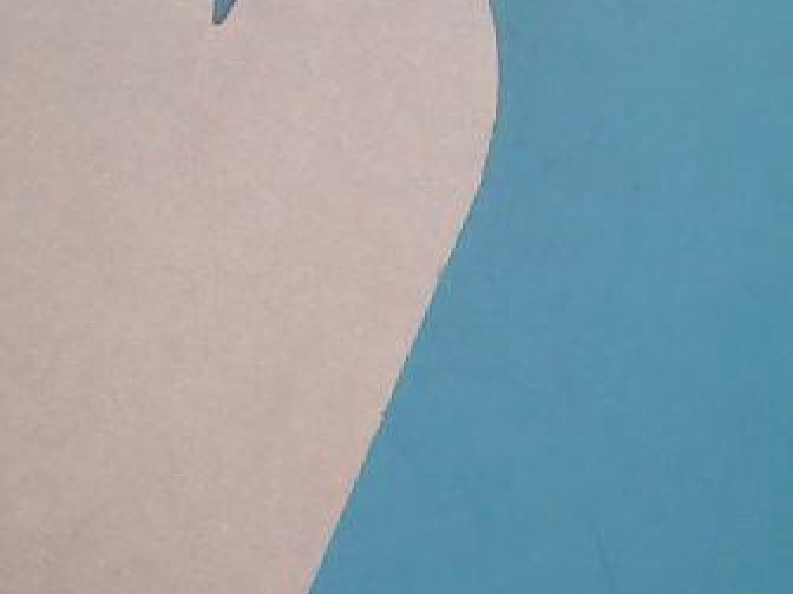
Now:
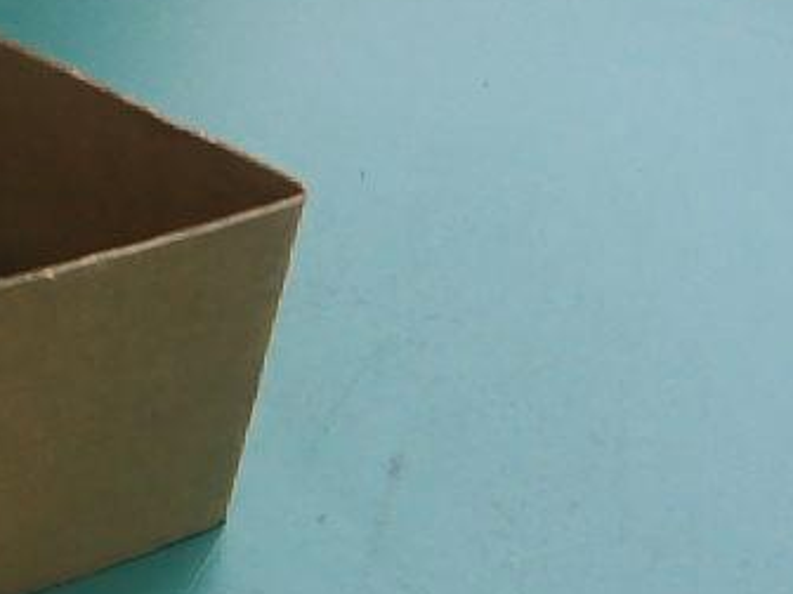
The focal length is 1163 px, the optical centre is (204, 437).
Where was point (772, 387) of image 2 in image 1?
[698, 6]
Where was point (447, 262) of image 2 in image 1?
out of view
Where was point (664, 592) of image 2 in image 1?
[545, 207]
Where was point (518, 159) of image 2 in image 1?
out of view
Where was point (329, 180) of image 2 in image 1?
out of view
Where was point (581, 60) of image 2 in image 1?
out of view
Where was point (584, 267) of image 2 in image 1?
out of view
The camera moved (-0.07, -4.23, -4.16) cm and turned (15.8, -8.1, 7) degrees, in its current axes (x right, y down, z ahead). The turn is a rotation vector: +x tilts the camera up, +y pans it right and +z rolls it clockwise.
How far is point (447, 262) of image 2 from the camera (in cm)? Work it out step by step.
Match in image 1: out of view, so can't triangulate
Estimated depth ≈ 48.6 cm
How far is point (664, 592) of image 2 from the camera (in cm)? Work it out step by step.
Match in image 1: (545, 207)
Lens distortion: small
Without the rotation = (545, 207) rotated by (-15.8, 8.1, -7) degrees = (711, 476)
Parallax in y = 476 - 592 = -116 px
Pixels from centre = 476 - 437 = 39 px
Depth = (focal length × move down - pixels from centre × move ahead) / parallax = (1163 × (-4.23) - 39 × (-4.16)) / (-116) = (-4919.49 - (-162.24)) / (-116) = -4757.25 / (-116) = 41.0 cm
